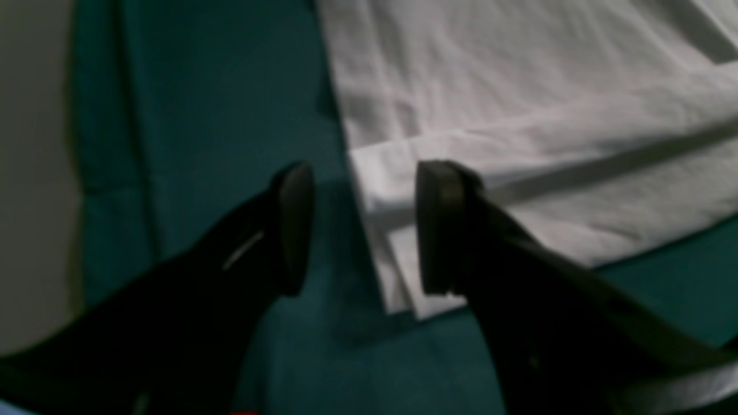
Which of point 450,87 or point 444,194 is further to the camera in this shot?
point 450,87

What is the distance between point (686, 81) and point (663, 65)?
0.055 feet

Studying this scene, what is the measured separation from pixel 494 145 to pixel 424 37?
0.073 m

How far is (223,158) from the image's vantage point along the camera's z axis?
164 mm

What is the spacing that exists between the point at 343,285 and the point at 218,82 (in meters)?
0.128

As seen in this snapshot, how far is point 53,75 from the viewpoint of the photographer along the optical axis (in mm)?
164

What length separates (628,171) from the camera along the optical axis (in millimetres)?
175

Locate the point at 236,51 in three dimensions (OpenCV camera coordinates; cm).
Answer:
(-7.6, -8.8, 17.1)

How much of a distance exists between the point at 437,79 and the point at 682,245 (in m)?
0.172

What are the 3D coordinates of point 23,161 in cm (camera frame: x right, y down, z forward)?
(-18.2, -2.5, 15.9)

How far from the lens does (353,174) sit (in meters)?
0.163

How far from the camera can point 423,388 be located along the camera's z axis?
16.3 centimetres

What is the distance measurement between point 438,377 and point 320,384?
0.062m

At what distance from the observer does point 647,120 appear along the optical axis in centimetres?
18.0

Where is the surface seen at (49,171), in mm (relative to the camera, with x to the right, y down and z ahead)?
(-169, -20, 159)

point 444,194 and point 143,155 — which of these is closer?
point 444,194

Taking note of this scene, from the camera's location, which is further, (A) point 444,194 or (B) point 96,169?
(B) point 96,169

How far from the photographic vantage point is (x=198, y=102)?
167 mm

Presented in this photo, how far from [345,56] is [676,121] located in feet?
0.639

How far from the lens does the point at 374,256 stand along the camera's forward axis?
163mm

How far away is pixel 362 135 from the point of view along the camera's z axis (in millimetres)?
165
